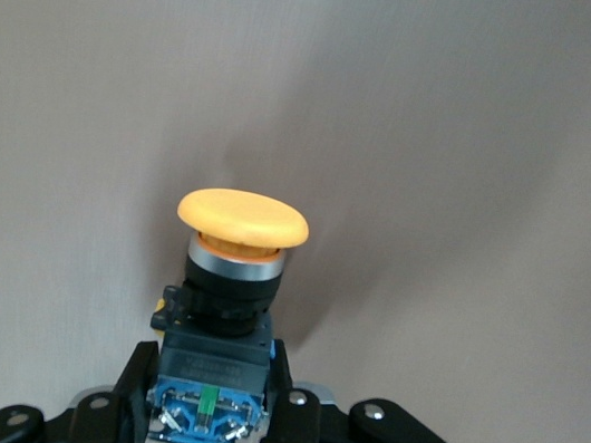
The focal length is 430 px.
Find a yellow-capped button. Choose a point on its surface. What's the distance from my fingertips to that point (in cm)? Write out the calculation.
Where the fingertips would meet: pixel (210, 364), depth ≈ 16.4 cm
Yellow-capped button: pixel (230, 218), depth ≈ 11.9 cm
Ahead = object depth - fingertip depth = 11.9 - 16.4 = -4.5 cm
Right of the fingertips ≈ 0.8 cm
Down from the fingertips ≈ -5.8 cm
Total distance = sqrt(ahead^2 + right^2 + down^2) = sqrt((-4.5)^2 + 0.8^2 + (-5.8)^2) = 7.4 cm
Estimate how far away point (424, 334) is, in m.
0.163
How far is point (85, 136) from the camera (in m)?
0.158
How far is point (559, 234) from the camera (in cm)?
15.4
